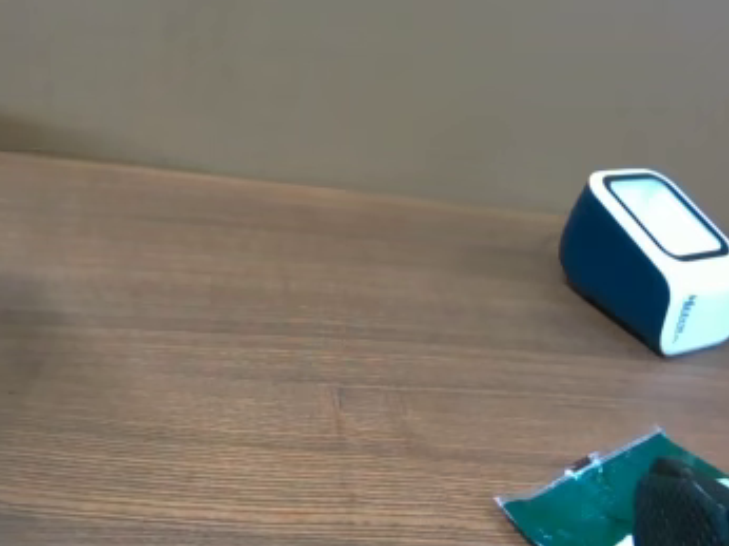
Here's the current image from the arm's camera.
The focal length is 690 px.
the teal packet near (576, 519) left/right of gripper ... Right.
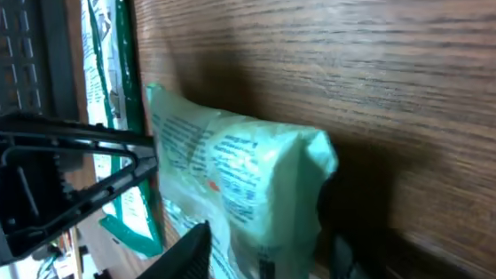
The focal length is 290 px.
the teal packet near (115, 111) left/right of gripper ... Left.
